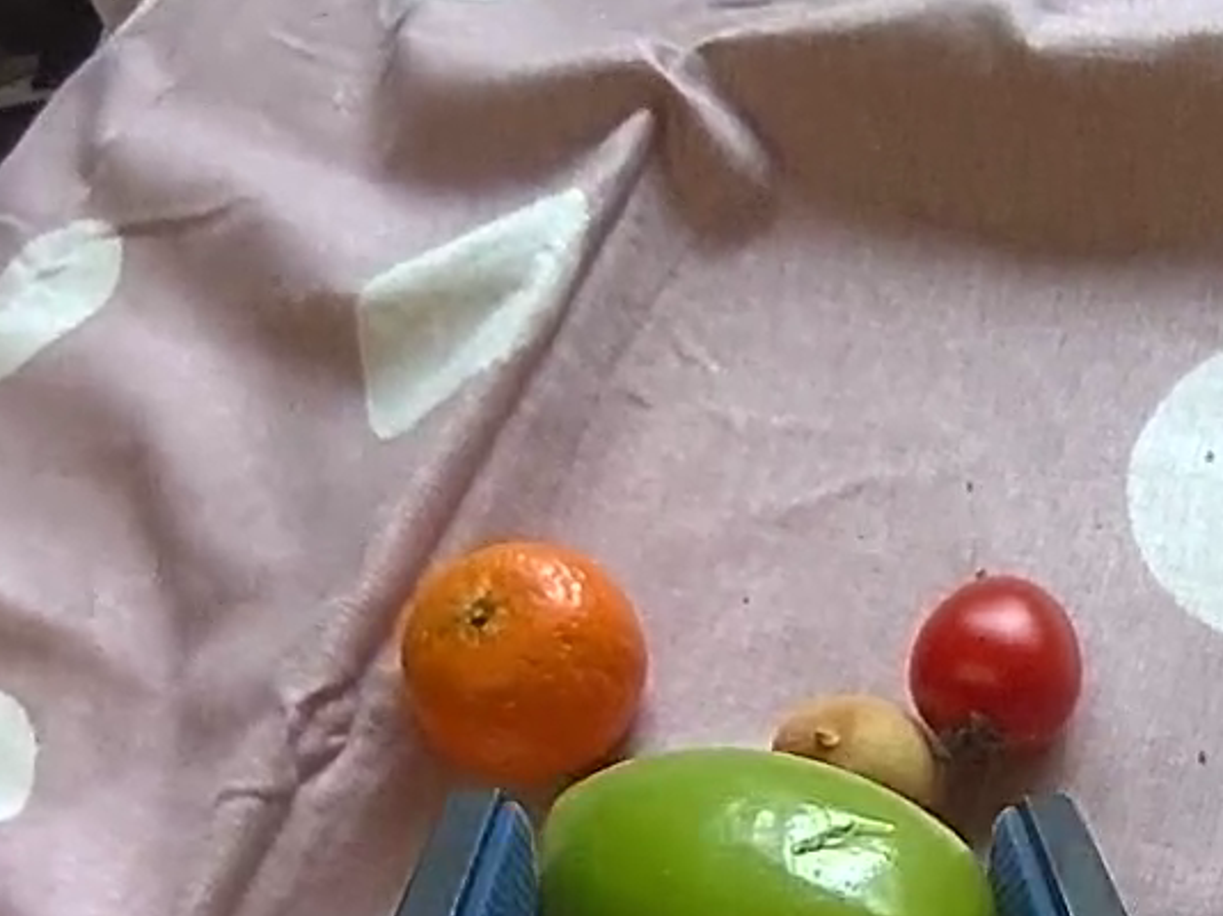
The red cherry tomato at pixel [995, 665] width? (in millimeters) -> Approximately 27 mm.
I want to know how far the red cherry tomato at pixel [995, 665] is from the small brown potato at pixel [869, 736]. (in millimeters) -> Approximately 23 mm.
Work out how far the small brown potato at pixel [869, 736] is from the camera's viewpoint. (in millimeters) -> Looks like 215 mm.
